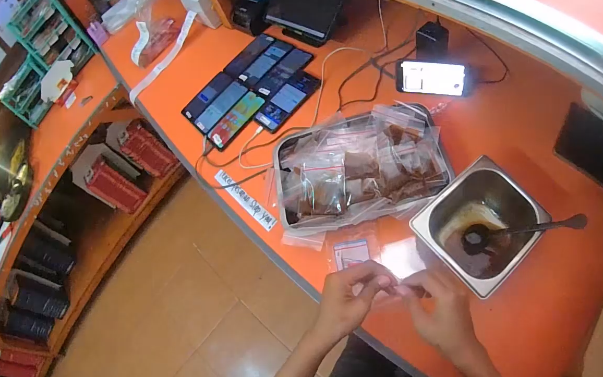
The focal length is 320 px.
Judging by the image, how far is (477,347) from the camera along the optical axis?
30.9 centimetres

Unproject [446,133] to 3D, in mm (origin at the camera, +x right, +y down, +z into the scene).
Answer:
(272, -103, 555)

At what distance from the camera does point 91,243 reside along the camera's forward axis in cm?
166.0

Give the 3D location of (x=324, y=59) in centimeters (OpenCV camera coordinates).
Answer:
(4.8, -31.0, 73.1)

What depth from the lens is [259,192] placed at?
0.657 metres

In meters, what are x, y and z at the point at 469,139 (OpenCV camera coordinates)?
(0.314, -0.092, 0.539)

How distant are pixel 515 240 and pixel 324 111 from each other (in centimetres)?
46.6

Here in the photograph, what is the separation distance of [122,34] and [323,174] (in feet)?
4.527

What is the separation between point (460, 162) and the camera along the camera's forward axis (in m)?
0.513

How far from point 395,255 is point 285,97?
1.431 feet

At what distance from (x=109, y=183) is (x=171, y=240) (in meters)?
0.481

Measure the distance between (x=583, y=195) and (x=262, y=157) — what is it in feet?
2.153

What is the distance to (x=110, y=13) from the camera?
4.405ft

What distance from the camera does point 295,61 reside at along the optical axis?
772mm

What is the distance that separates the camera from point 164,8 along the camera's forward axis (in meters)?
1.370

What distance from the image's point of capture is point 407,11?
695mm

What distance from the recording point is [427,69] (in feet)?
1.929
